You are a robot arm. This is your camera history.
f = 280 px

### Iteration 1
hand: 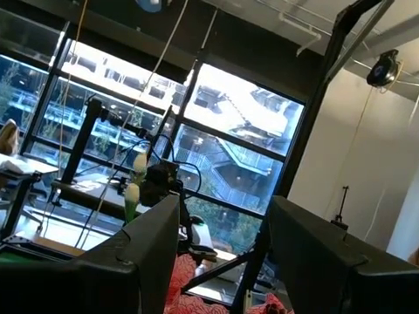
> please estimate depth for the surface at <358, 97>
11.4 feet
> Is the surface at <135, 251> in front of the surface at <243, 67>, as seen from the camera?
yes

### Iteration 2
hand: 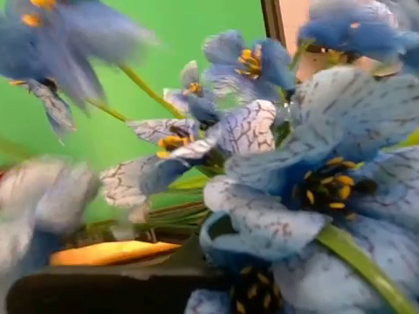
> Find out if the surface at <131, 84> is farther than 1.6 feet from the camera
no
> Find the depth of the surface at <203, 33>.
1.2 feet
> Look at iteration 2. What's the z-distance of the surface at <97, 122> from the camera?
1.1 feet

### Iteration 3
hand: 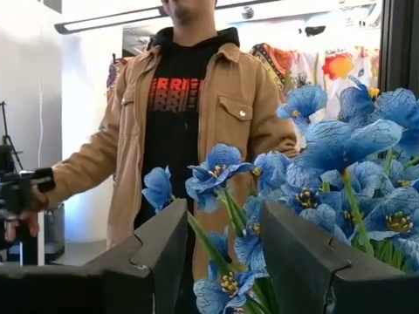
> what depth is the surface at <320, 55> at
5.9 feet
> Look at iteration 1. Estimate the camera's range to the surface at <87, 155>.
11.3 feet
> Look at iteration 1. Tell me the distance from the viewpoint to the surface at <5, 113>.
10.6 feet
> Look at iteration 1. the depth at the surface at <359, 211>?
11.6 feet
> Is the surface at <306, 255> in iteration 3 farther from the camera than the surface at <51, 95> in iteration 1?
no
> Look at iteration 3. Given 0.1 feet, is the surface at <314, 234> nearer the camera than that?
no
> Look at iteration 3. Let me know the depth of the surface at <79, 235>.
11.1 feet
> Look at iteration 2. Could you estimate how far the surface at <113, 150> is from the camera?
1.2 feet
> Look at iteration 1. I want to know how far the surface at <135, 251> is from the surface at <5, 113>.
13.1 feet
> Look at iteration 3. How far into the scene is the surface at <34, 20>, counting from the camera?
10.5 feet
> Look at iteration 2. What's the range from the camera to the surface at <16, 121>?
1.1 feet
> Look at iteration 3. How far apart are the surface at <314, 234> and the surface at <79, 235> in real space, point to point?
12.5 feet
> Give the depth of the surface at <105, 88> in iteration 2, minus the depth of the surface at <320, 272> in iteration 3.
0.9 feet
